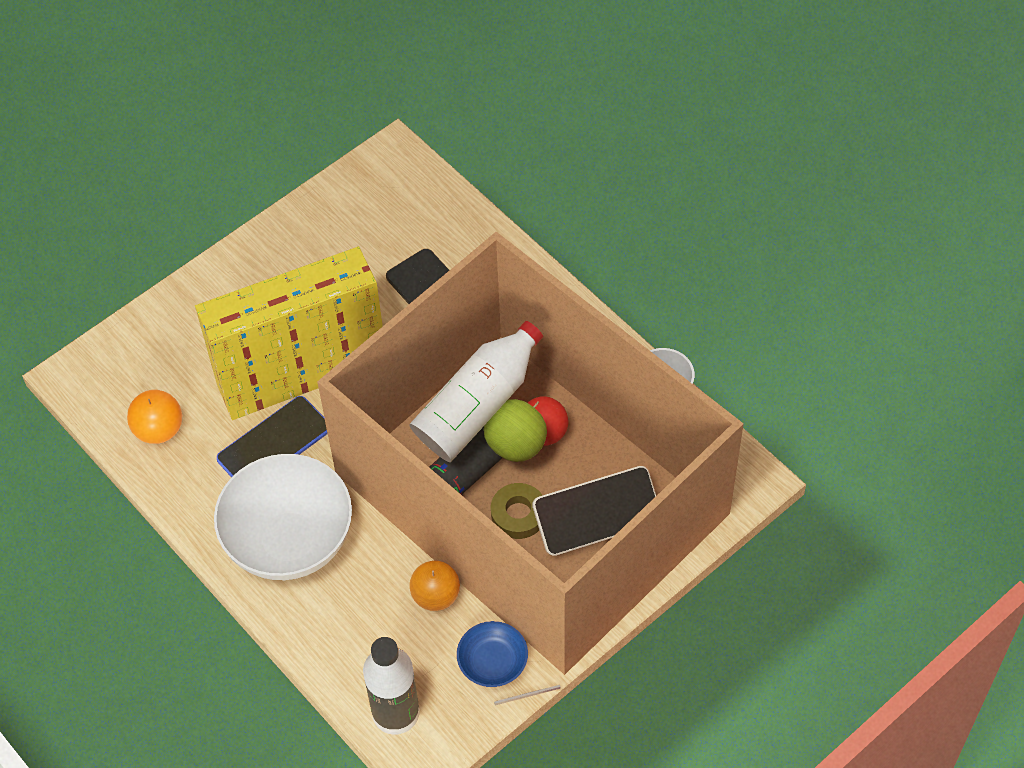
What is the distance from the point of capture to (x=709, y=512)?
2408 mm

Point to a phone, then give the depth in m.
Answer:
(592, 509), 2.446 m

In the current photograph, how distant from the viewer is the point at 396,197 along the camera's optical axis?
9.027 ft

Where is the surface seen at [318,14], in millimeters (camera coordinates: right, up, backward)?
(-373, 712, -3828)

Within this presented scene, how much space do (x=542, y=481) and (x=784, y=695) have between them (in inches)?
30.15

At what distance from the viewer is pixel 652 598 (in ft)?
7.94

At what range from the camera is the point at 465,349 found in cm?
256.4

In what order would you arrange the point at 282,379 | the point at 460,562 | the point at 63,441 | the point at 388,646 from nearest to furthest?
the point at 388,646 < the point at 460,562 < the point at 282,379 < the point at 63,441

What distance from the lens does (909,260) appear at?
349.2 centimetres

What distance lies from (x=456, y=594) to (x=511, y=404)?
0.24 metres

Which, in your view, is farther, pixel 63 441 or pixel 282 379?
pixel 63 441

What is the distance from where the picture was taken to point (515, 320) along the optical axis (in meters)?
2.55

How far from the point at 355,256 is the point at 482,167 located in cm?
118.3

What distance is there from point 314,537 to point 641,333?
1.10 metres

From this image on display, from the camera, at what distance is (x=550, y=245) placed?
3526mm

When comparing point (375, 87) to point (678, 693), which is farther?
point (375, 87)

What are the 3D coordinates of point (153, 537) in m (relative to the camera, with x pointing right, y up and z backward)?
(-0.583, -0.250, -3.234)

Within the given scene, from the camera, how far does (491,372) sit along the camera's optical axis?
7.853 ft
